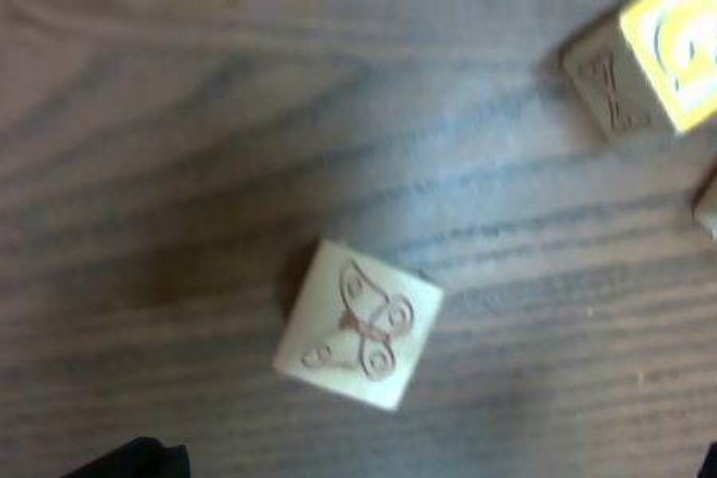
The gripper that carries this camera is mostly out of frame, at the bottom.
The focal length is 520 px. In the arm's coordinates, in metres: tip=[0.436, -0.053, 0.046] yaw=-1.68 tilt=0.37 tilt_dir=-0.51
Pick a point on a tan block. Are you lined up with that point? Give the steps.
Tan block: pixel (360, 324)
Spot straight below the gripper: (391, 385)
Gap right in the image ≈ -0.010 m
Gap up in the image ≈ 0.023 m
Image right, in the arm's axes = (cos(yaw), sin(yaw)) = (cos(-1.68), sin(-1.68)) = (-0.109, -0.994)
Image up, in the arm's axes = (-sin(yaw), cos(yaw)) = (0.994, -0.109)
Move = gap right × image right + gap up × image up = -0.010 × (-0.109, -0.994) + 0.023 × (0.994, -0.109) = (0.024, 0.007) m
Target = tip + move = (0.436, -0.053) + (0.024, 0.007) = (0.460, -0.046) m
Distance to move = √(0.024² + 0.007²) = 0.025 m
Lined up (within 0.02 m)? 0.025 ≥ 0.02, so no
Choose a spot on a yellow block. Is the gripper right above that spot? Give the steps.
Yellow block: pixel (690, 58)
Spot straight below the gripper: (391, 385)
Gap right in the image ≈ 0.064 m
Gap up in the image ≈ 0.083 m
Image right, in the arm's axes = (cos(yaw), sin(yaw)) = (cos(-1.68), sin(-1.68)) = (-0.109, -0.994)
Image up, in the arm's axes = (-sin(yaw), cos(yaw)) = (0.994, -0.109)
Move = gap right × image right + gap up × image up = 0.064 × (-0.109, -0.994) + 0.083 × (0.994, -0.109) = (0.076, -0.073) m
Target = tip + move = (0.436, -0.053) + (0.076, -0.073) = (0.512, -0.126) m
Distance to move = √(0.076² + (-0.073)²) = 0.105 m
Lined up (within 0.02 m)? 0.105 ≥ 0.02, so no
